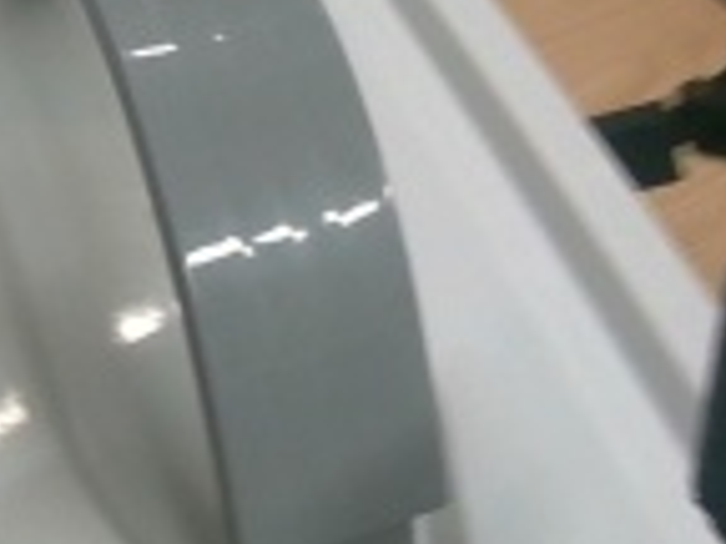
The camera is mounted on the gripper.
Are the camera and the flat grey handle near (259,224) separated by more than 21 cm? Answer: No
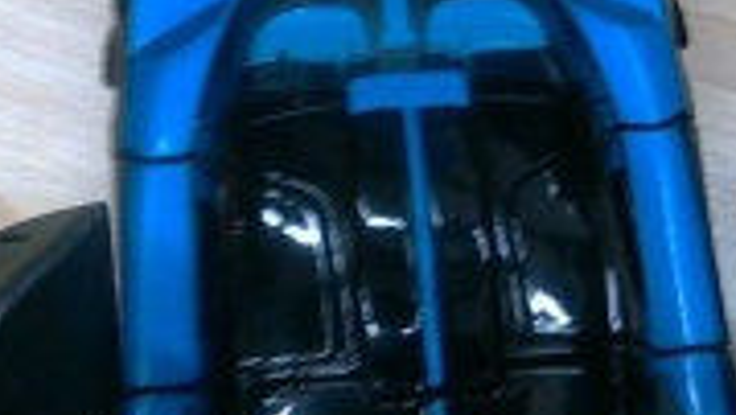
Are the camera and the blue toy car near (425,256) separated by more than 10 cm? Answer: No
